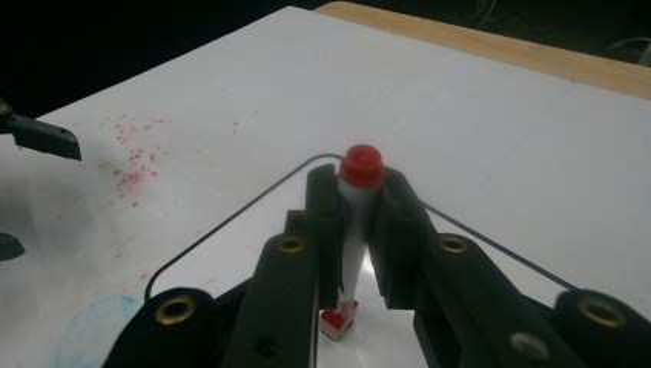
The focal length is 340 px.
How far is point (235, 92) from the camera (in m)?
0.348
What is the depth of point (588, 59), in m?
0.349
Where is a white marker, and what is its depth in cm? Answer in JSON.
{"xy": [353, 230], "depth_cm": 9.6}
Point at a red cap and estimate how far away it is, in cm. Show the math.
Location: (363, 166)
Edge pixels: (340, 166), (383, 166)
Apparent size = 383 − 340 = 43 px
Physical size ≈ 1.1 cm
Distance = focal length × physical size / apparent size = 340 × 1.1 / 43 = 8.7 cm
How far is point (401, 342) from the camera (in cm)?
15.9
